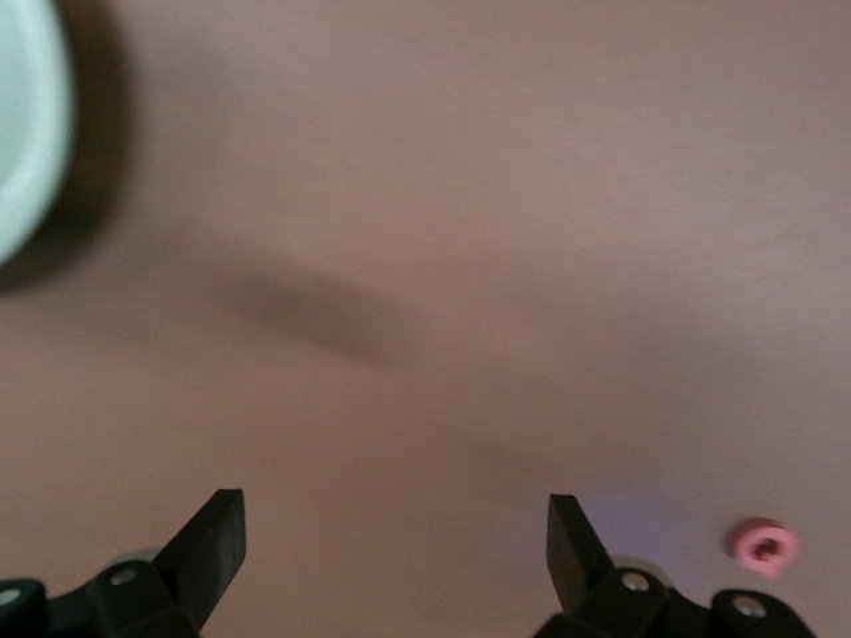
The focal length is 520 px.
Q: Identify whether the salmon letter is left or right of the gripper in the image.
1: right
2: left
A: 1: right
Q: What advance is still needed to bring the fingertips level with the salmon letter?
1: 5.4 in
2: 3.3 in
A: 1: 5.4 in
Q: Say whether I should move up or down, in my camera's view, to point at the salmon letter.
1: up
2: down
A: 2: down
